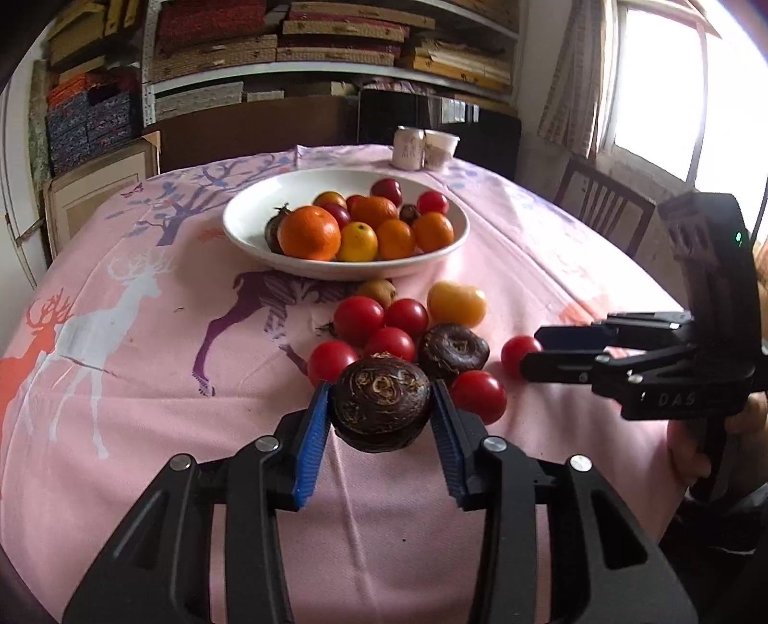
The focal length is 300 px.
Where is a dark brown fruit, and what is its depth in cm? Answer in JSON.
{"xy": [379, 393], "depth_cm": 10.7}
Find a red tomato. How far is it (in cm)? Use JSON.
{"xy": [475, 390], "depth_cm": 14.3}
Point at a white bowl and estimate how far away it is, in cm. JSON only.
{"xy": [249, 211], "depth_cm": 28.9}
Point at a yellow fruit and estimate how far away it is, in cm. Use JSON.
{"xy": [358, 237], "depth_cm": 22.4}
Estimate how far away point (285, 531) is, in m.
0.100
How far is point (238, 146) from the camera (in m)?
0.980
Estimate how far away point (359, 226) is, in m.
0.226
